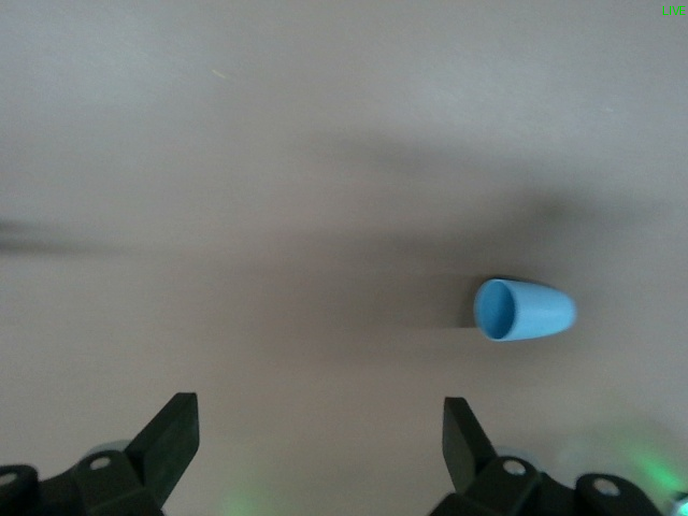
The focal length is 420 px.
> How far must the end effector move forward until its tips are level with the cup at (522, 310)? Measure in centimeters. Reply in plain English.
It's 32.0 centimetres.
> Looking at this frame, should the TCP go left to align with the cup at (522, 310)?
Nope.
